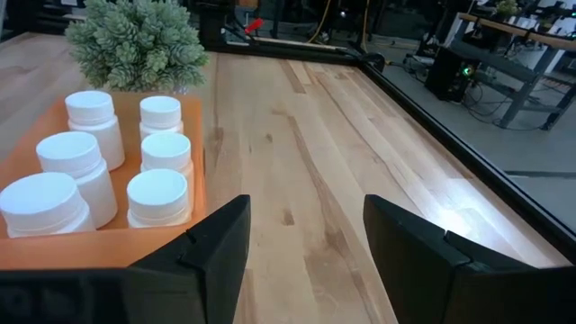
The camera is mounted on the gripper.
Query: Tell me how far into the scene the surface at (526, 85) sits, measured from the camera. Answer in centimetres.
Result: Around 280.2 centimetres.
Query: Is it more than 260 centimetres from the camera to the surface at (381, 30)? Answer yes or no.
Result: yes
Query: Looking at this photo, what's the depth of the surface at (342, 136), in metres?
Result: Estimated at 0.434 metres.
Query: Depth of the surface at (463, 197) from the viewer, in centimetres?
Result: It's about 35.3 centimetres away.
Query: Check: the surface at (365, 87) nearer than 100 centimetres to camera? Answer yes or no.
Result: yes
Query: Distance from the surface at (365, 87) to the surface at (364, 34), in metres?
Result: approx 4.525 metres
